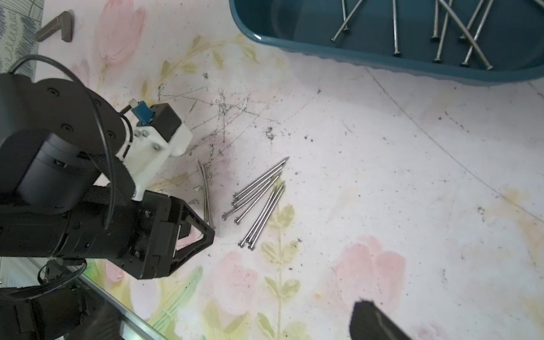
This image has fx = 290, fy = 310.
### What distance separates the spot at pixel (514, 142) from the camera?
0.231 m

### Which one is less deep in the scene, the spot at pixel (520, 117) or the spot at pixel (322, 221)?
the spot at pixel (520, 117)

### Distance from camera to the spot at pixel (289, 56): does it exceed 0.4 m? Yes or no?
no

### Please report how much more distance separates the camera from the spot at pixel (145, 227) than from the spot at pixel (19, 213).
0.072 m

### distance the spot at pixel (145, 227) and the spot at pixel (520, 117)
0.294 m

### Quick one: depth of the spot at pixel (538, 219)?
0.227 m

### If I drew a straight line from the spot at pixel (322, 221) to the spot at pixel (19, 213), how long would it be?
0.241 m

